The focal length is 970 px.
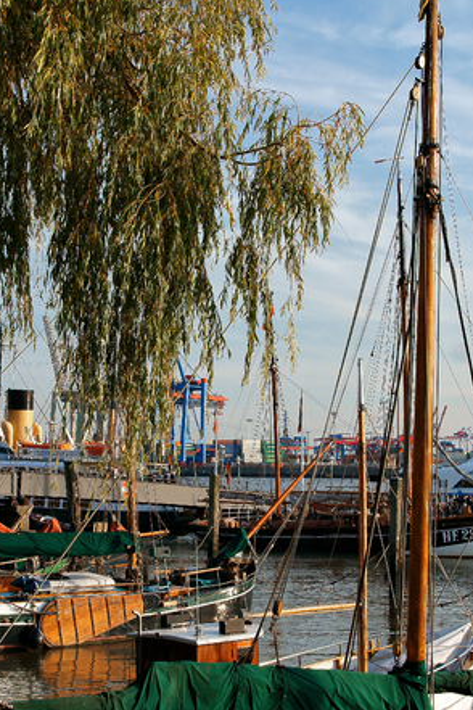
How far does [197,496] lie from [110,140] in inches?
2662

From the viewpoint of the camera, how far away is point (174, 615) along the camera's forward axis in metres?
32.1

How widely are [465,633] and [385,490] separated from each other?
41138 millimetres

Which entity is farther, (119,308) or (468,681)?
(468,681)

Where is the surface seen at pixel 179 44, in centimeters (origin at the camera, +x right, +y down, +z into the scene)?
(-57, -305, 999)

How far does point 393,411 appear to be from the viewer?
59.1 feet

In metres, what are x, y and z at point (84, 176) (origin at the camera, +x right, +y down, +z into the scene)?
(-1.46, -1.70, 9.54)

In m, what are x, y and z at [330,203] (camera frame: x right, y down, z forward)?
(0.94, -1.50, 9.94)

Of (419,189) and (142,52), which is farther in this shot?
(419,189)

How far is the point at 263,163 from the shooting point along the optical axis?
995 centimetres

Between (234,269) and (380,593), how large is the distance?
4117 centimetres

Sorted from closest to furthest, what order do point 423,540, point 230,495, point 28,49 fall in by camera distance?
point 28,49 → point 423,540 → point 230,495

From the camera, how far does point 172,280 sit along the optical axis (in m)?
9.56

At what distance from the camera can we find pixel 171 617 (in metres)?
32.0

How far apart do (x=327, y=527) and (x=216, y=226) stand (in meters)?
56.8

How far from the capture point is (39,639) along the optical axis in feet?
100

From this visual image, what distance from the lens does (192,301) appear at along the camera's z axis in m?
9.78

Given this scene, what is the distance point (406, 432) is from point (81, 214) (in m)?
10.5

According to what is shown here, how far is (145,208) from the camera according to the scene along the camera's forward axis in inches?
371

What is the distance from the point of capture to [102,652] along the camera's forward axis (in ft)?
104

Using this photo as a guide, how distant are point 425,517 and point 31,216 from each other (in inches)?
240

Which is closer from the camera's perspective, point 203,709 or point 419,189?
point 203,709

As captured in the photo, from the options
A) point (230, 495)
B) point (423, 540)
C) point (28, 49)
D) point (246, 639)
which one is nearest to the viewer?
point (28, 49)
